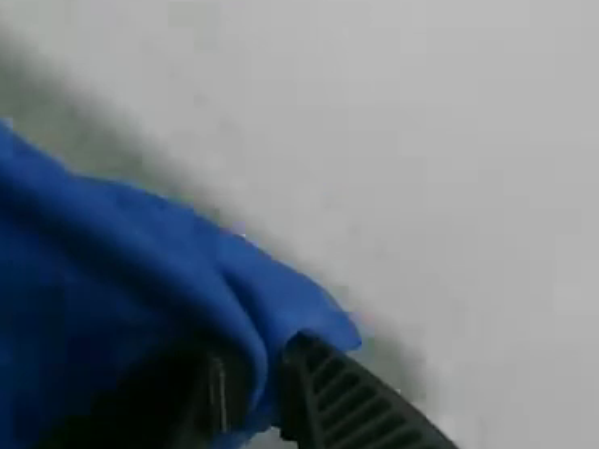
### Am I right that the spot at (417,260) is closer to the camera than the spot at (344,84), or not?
no

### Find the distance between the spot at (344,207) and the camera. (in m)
0.594 metres

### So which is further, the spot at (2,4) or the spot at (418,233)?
the spot at (418,233)

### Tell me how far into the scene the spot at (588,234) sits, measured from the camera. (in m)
0.522 metres

